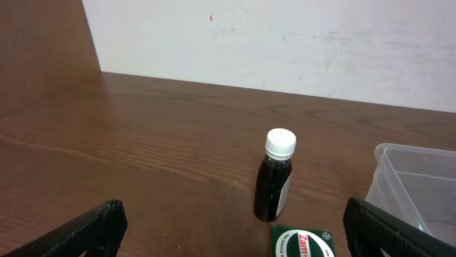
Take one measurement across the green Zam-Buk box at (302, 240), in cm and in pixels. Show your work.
Actual span ≈ 6.1 cm
Edges: (271, 240), (332, 240)
Apparent span = 332 - 271 = 61 px
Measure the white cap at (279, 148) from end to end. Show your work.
Actual span ≈ 3.2 cm
Edges: (278, 159), (283, 129)
Apparent span = √((283 - 278)² + (159 - 129)²) = 30 px
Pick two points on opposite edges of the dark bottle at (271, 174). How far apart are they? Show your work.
Actual span ≈ 3.4 cm
Edges: (259, 171), (290, 179)
Apparent span = √((290 - 259)² + (179 - 171)²) = 32 px
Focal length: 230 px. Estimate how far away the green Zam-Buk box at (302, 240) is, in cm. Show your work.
Depth = focal length × actual span / apparent span = 230 × 6.1 / 61 = 23.0 cm
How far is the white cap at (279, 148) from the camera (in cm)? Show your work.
Depth = focal length × actual span / apparent span = 230 × 3.2 / 30 = 24.5 cm
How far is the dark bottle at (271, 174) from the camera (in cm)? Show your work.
Depth = focal length × actual span / apparent span = 230 × 3.4 / 32 = 24.4 cm
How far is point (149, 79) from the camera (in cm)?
65.2
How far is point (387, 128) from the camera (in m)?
0.464
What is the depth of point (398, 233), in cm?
6.1
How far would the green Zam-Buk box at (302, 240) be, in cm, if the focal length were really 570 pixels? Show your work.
Depth = focal length × actual span / apparent span = 570 × 6.1 / 61 = 57.0 cm
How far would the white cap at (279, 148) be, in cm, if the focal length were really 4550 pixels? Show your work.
Depth = focal length × actual span / apparent span = 4550 × 3.2 / 30 = 485.3 cm
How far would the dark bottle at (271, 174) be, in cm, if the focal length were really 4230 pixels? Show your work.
Depth = focal length × actual span / apparent span = 4230 × 3.4 / 32 = 449.4 cm
